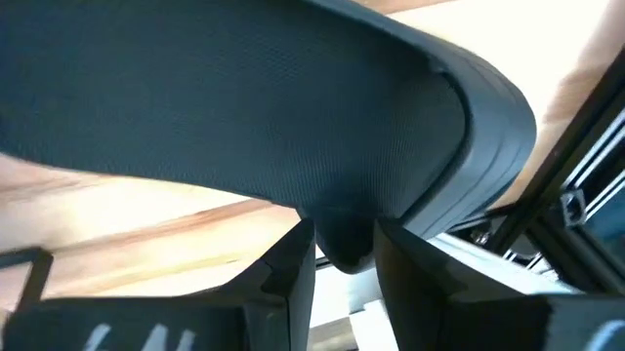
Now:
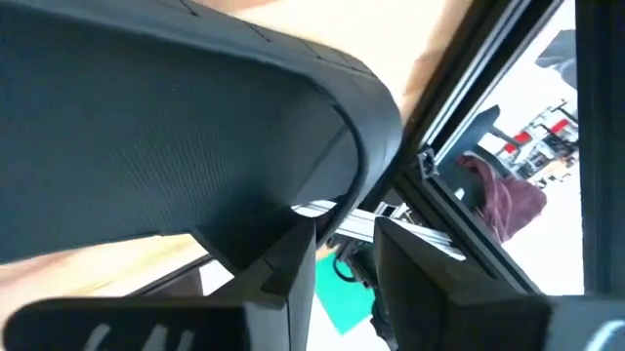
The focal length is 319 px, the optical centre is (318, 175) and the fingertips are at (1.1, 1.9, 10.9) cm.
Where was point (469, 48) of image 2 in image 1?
out of view
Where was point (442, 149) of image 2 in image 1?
[598, 199]
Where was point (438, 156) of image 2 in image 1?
[591, 206]
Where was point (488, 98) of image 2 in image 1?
out of view
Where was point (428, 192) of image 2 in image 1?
[570, 242]
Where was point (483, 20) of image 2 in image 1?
out of view
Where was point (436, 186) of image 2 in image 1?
[582, 237]
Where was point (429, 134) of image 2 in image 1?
[577, 172]
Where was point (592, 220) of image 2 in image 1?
out of view
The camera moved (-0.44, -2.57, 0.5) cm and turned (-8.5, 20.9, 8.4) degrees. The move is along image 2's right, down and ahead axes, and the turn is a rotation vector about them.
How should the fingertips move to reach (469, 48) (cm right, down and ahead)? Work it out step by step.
Match in image 1: out of view, so can't triangulate
Depth ≈ 20.4 cm
Right of the camera ≈ 9.7 cm
Down from the camera ≈ -8.3 cm
Offset = (right, down, depth) − fingertips = (9.7, -8.3, 20.4) − (1.1, 1.9, 10.9) = (8.6, -10.2, 9.5) cm
Between the fingers? no
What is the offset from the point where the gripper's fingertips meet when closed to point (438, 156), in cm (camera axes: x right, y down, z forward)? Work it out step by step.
Match in image 1: (591, 206)
Lens distortion: small
Without the rotation = (591, 206) rotated by (8.5, -20.9, -8.4) degrees = (431, 132)
Parallax in y = 132 − 156 = -24 px
Pixels from centre = 132 − 175 = -43 px
Depth = (focal length × move down − pixels from centre × move ahead) ÷ parallax = (319 × (-2.57) − (-43) × 0.5) ÷ (-24) = (-819.83 − (-21.5)) ÷ (-24) = -798.33 ÷ (-24) = 33.3 cm
Right of the camera = (x − centre x) × depth ÷ focal length = (438 − 318) × 33.3 ÷ 319 = 12.5 cm
Down from the camera = (y − centre y) × depth ÷ focal length = (156 − 175) × 33.3 ÷ 319 = -2.0 cm
Offset = (right, down, depth) − fingertips = (12.5, -2.0, 33.3) − (1.1, 1.9, 10.9) = (11.4, -3.9, 22.4) cm
Between the fingers? no
